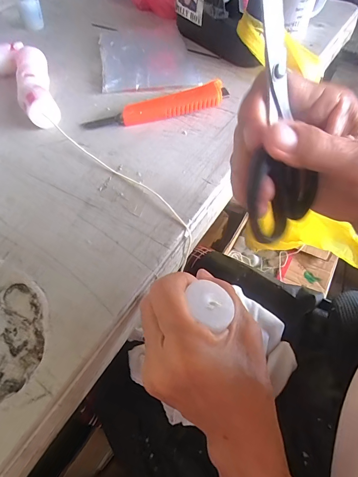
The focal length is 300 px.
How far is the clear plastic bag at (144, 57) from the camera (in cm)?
47.0
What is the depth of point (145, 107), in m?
0.35
